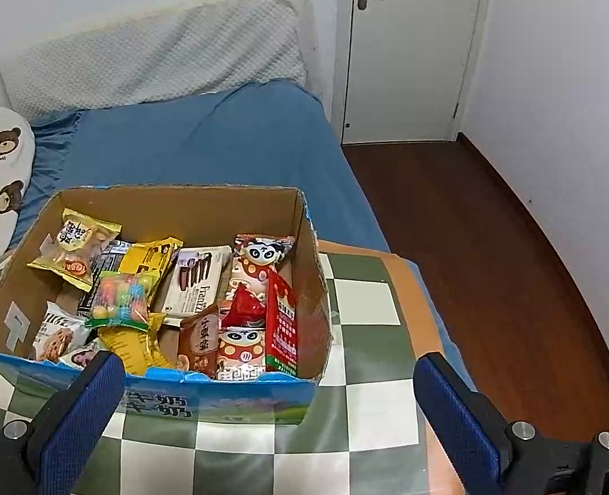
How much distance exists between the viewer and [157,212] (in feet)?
1.370

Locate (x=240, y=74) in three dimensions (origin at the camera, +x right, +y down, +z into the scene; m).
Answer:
(-0.274, -0.786, 1.451)

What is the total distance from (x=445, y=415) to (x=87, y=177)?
127.7 centimetres

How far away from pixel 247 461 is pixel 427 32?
1.935m

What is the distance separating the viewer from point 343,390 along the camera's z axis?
1.155ft

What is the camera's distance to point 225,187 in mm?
407

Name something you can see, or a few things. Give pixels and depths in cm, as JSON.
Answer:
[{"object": "white door", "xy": [413, 4], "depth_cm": 138.1}]

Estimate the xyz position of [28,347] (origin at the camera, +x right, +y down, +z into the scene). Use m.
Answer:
(-0.313, 0.115, 0.301)

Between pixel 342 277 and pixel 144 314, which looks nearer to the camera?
pixel 144 314

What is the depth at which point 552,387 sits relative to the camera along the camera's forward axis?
107.4cm

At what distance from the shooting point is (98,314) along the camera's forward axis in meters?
0.306

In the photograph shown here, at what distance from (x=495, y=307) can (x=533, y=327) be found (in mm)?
211

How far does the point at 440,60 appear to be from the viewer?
1655 millimetres

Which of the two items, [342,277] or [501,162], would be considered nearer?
[342,277]

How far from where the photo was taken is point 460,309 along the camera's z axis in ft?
4.272

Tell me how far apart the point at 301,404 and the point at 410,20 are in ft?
5.944

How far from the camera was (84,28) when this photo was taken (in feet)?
3.698

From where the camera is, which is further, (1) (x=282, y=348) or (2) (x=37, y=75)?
(2) (x=37, y=75)
